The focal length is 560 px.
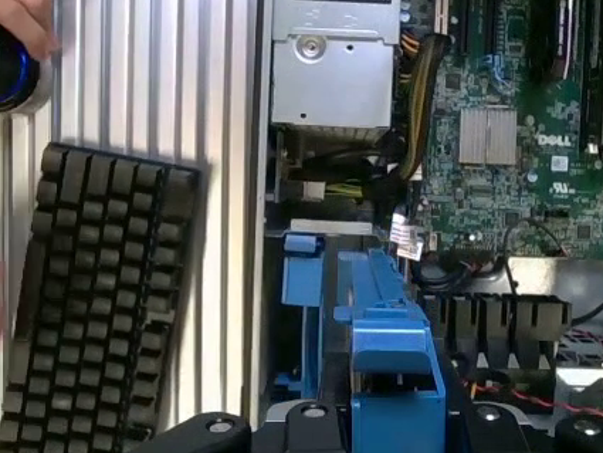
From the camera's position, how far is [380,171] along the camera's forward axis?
1.239 feet

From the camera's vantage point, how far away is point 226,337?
48.0 centimetres

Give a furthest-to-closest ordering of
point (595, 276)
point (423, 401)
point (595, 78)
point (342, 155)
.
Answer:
point (595, 276) > point (595, 78) > point (342, 155) > point (423, 401)

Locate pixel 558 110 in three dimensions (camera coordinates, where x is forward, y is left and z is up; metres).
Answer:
(0.423, -0.203, 0.092)

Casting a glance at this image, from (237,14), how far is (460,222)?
0.816 feet

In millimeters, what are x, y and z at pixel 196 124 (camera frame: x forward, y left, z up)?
(469, 87, 85)

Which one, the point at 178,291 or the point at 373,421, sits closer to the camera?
the point at 373,421

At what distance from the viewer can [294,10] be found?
28.7 cm

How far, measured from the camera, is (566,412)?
0.36 meters

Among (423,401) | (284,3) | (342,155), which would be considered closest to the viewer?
(423,401)

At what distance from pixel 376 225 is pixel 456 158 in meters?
0.09

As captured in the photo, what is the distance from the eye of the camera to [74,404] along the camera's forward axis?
1.517 ft

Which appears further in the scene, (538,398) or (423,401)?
(538,398)

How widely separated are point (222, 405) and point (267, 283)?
19.3cm

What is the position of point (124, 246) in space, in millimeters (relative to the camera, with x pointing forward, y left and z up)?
(448, 138, -15)

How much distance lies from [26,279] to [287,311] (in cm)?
22.7

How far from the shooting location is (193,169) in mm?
450

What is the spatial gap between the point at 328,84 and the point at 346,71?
0.01 m

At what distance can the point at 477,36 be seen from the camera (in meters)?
0.42

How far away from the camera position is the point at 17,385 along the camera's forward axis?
465 millimetres

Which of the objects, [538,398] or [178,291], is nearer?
[538,398]

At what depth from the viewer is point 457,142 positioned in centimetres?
42.9

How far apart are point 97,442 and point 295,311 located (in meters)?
0.22
